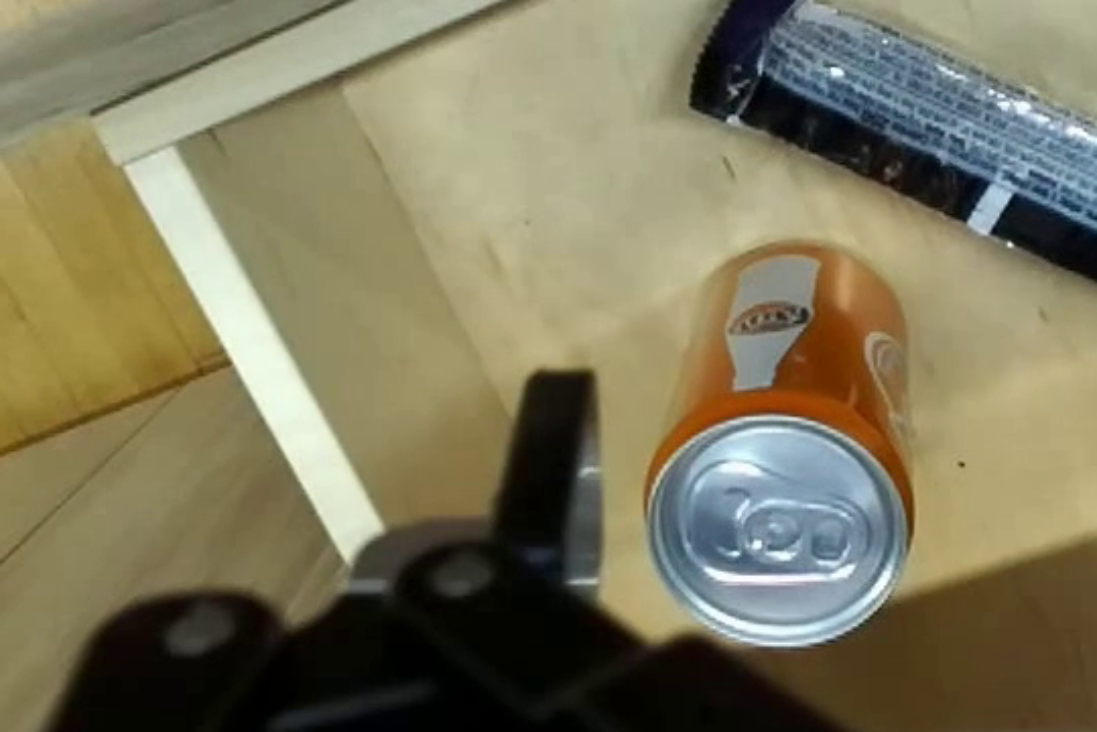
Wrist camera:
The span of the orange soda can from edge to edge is 2.0 in.
